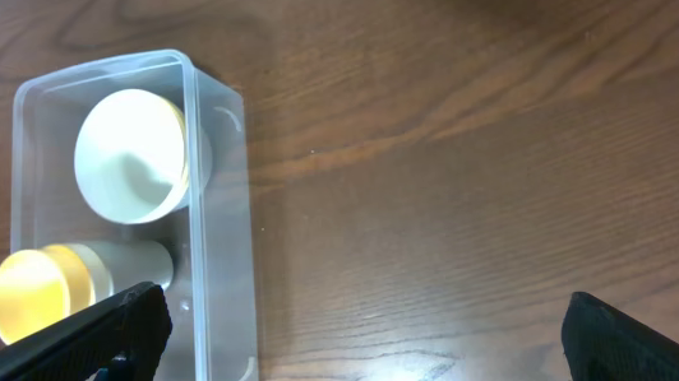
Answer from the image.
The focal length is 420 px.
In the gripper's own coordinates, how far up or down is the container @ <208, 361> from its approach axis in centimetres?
down 17.7
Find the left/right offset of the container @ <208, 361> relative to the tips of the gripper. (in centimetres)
left 11.0
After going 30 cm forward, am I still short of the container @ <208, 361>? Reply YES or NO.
NO
